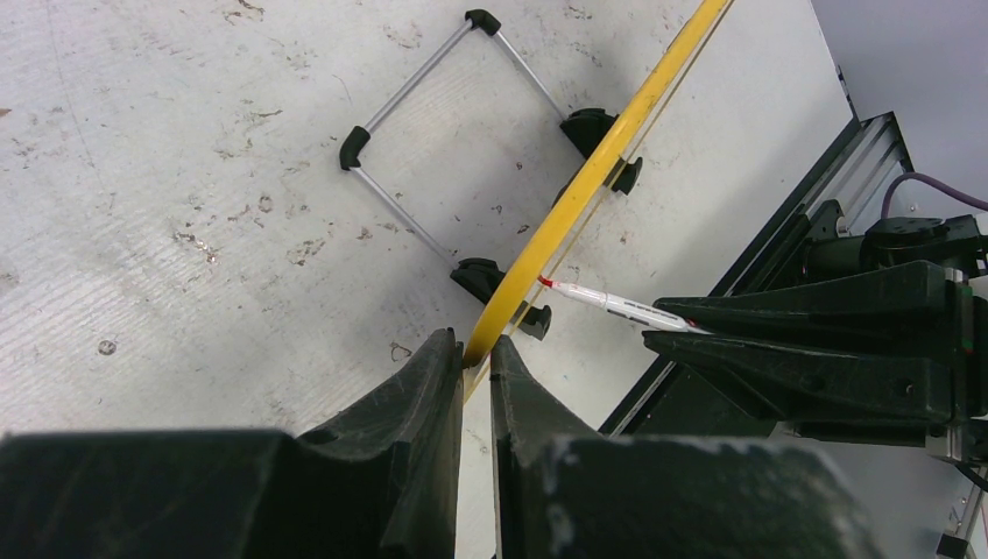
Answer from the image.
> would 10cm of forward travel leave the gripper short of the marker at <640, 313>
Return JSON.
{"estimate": false}
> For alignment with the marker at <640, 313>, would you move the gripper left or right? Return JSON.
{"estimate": "right"}
